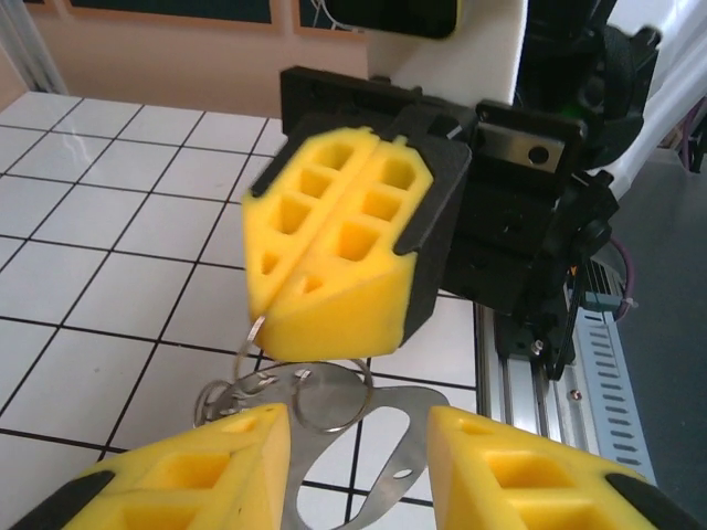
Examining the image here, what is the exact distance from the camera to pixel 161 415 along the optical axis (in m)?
0.367

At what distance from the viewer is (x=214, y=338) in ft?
1.365

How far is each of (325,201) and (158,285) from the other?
1.294ft

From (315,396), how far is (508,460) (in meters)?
0.322

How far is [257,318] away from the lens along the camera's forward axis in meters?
0.099

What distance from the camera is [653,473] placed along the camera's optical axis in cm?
34.8

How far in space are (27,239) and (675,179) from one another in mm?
824

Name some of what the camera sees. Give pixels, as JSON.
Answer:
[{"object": "keyring", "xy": [330, 395]}]

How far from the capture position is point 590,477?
6.3 cm

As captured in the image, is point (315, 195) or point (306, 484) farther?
point (306, 484)

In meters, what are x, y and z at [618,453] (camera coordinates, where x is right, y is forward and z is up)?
(0.220, 0.356, -0.153)

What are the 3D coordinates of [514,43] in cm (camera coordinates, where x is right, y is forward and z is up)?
(4.6, 12.3, 6.4)

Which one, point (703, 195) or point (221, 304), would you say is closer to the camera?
point (221, 304)

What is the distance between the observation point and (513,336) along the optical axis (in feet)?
1.366

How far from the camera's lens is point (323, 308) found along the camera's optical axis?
100mm

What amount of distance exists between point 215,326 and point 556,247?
31.7cm

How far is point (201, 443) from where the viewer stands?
0.073 m

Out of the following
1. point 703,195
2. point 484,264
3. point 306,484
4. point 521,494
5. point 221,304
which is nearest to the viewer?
point 521,494
